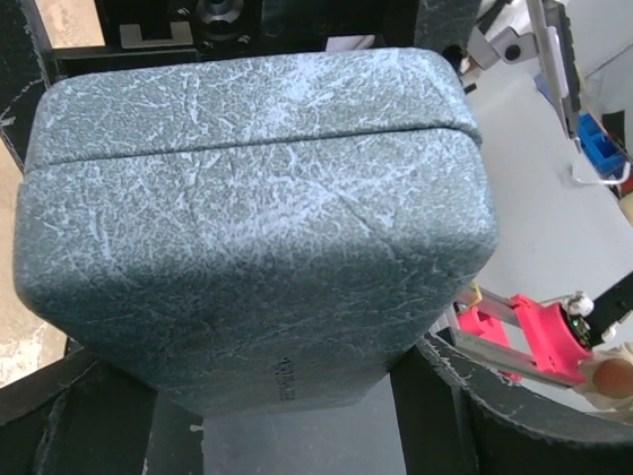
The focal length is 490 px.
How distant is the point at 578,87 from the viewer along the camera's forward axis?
0.57 metres

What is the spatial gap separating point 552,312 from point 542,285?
1560 millimetres

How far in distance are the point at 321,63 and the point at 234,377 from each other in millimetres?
73

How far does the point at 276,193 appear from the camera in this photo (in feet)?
0.20

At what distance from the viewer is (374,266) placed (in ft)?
0.21

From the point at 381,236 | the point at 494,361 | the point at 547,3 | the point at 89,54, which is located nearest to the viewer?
the point at 381,236

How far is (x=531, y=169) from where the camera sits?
252.1cm

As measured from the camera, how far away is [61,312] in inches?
2.48

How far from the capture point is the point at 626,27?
2558 mm

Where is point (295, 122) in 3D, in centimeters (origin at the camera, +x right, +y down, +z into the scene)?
(-0.3, -1.6, 6.6)

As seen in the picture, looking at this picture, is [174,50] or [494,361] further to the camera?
[494,361]

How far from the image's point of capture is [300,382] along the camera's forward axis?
0.13m

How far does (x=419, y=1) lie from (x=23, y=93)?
4.06 inches

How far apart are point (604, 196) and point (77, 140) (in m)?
2.58

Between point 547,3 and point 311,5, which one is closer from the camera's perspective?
point 311,5

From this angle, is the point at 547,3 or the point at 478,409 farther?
the point at 547,3

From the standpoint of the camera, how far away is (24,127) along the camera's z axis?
11.9 cm

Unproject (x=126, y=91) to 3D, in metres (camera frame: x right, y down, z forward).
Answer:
(-0.027, -0.021, 0.068)

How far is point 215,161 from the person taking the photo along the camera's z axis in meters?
0.06

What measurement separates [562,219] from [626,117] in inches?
28.34

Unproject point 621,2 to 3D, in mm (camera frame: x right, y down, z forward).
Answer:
(1519, -1170, 2453)

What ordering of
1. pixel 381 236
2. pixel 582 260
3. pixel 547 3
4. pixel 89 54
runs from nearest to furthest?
pixel 381 236 → pixel 89 54 → pixel 547 3 → pixel 582 260

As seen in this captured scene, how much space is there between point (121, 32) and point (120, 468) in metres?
0.12
